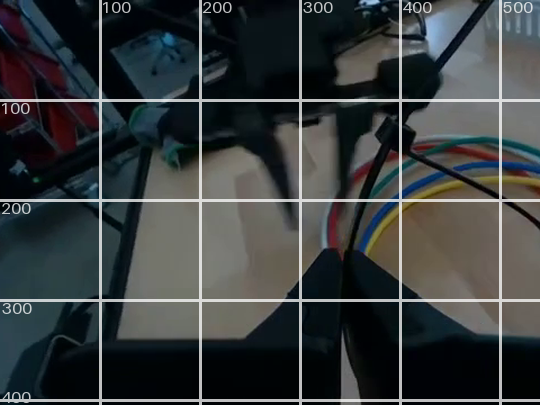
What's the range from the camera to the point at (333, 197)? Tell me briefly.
312 mm from the camera.
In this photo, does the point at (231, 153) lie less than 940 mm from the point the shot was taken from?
yes
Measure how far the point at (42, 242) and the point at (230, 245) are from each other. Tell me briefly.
Around 2351 mm.
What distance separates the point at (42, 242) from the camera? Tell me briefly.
2276 mm or so.
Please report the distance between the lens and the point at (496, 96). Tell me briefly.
It's about 324 mm away.
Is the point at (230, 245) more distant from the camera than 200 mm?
yes
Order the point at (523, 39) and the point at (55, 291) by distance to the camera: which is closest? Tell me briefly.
The point at (523, 39), I think.
